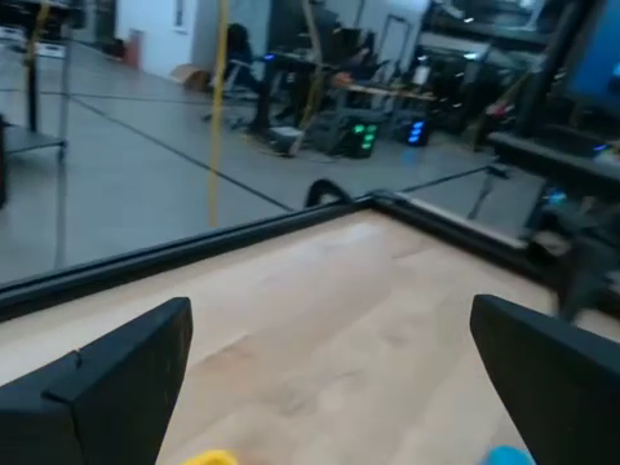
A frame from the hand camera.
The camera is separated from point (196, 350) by 0.311 metres.
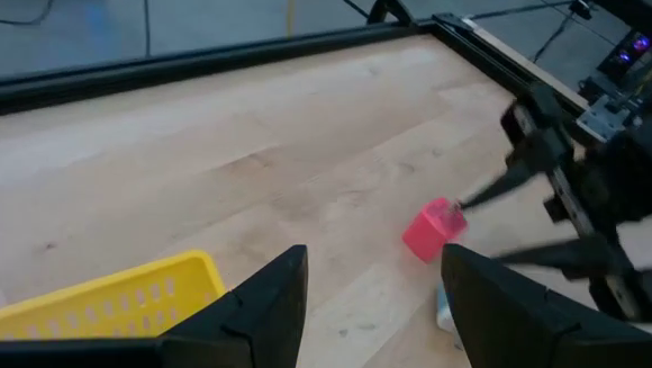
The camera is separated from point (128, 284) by 0.177 metres.
